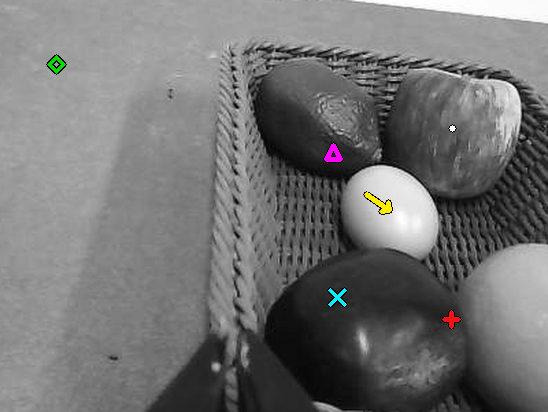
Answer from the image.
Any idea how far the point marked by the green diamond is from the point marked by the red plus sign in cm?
37
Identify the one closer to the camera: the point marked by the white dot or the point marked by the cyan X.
point marked by the cyan X
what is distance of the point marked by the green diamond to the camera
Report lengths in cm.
47
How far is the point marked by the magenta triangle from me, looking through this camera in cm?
35
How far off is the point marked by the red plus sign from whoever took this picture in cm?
22
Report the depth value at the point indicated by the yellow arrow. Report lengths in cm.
29
